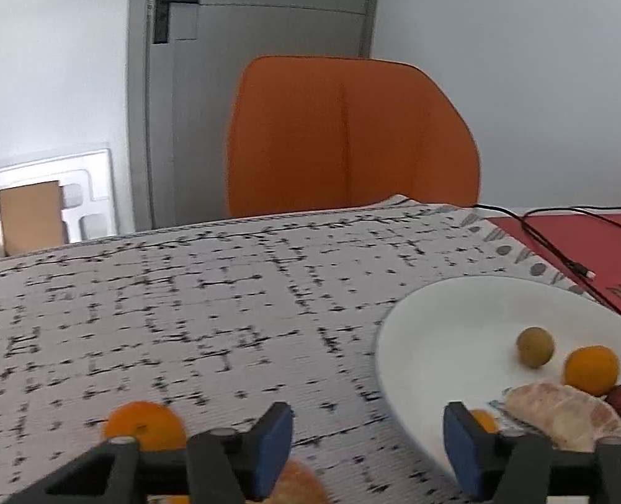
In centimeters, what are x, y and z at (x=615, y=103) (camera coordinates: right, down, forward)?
(60.8, -32.6, 76.3)

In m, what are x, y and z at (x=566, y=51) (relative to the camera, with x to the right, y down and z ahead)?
(0.553, -0.472, 0.857)

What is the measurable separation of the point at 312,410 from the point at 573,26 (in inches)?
39.74

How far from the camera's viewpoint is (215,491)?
7.2 cm

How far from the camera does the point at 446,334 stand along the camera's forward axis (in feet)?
0.926

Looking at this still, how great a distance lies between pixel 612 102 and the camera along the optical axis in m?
0.769

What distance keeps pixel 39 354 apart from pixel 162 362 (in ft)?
0.304

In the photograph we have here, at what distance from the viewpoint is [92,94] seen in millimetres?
1377

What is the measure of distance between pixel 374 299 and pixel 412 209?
0.212 m

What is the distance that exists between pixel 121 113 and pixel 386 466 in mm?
1532

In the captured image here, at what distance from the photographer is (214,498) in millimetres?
70

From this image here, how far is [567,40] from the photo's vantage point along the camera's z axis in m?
0.844

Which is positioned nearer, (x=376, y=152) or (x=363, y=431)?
(x=363, y=431)

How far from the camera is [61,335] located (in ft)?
0.946

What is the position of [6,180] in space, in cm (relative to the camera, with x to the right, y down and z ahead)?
(-105.4, -27.4, 133.2)

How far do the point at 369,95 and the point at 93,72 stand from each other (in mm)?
1058

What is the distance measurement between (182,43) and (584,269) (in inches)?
55.95

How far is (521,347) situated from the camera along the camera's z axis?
27.4 cm

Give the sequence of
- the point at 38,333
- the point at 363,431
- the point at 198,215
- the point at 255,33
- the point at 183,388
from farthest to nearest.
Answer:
1. the point at 198,215
2. the point at 255,33
3. the point at 38,333
4. the point at 183,388
5. the point at 363,431

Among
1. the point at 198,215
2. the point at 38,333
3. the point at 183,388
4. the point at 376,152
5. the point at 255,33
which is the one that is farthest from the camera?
the point at 198,215

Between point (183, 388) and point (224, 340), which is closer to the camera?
point (183, 388)

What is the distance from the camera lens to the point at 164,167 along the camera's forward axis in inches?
61.75

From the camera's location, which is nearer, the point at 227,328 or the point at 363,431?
the point at 363,431
